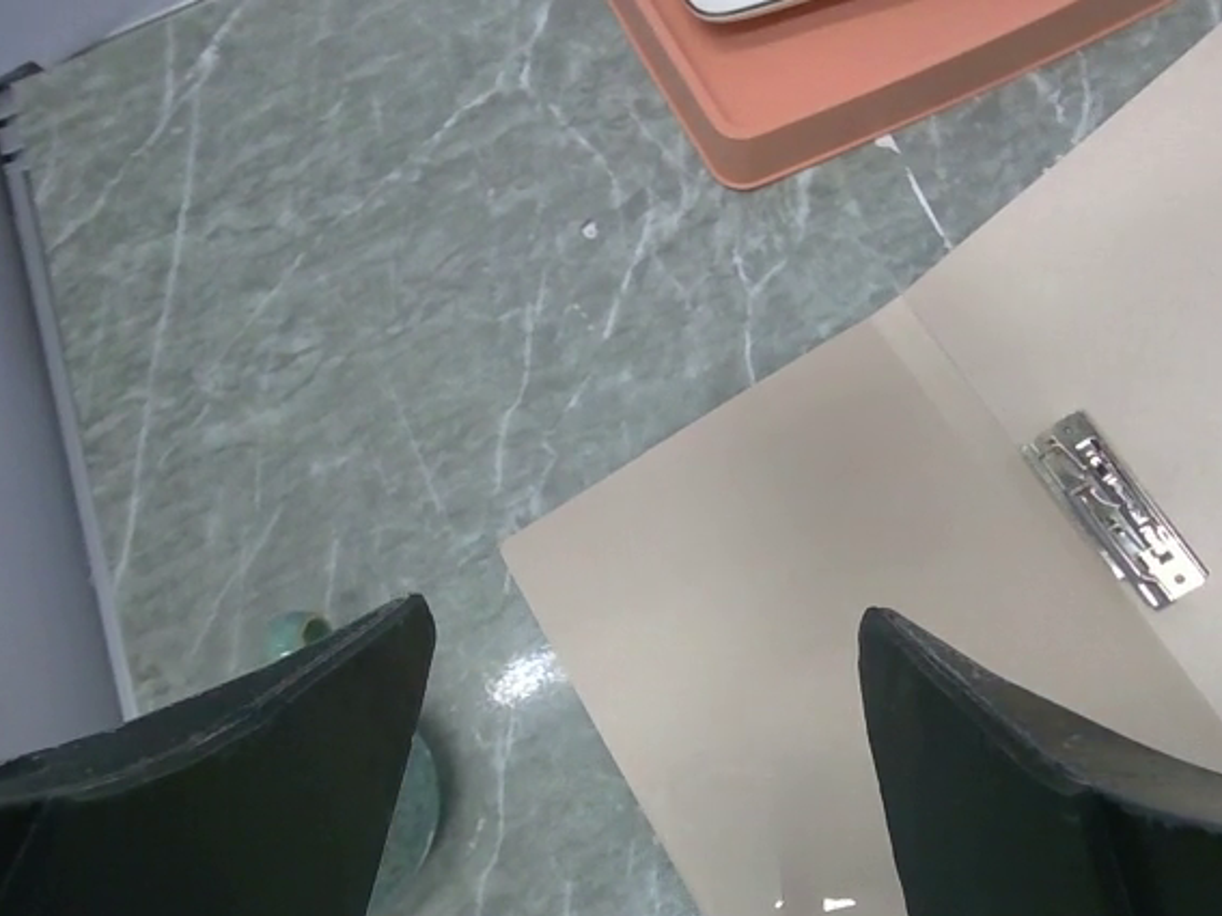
> Length of the metal clip @ <1072, 458> (mm)? Number only.
102
> Give me the width of the metal clip @ <1072, 458>, please. I need it in mm. Number only.
35
> How far is the tan-brown cardboard folder @ <723, 522> away from the metal clip @ <1072, 458> (mm)? Number only.
181
